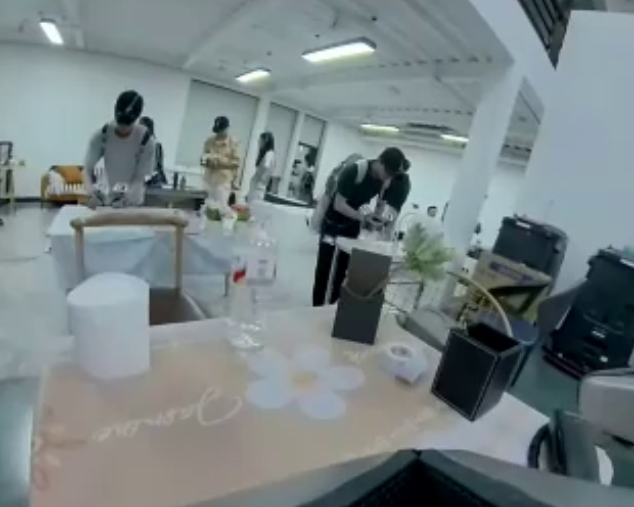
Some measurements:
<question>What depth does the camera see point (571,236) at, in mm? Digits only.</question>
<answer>2262</answer>
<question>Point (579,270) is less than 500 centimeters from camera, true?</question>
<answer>yes</answer>
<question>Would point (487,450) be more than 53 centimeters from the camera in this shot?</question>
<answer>no</answer>
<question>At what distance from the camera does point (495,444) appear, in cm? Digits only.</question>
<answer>30.6</answer>
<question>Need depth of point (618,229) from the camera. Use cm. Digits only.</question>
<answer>191.5</answer>
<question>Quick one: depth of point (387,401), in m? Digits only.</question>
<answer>0.391</answer>
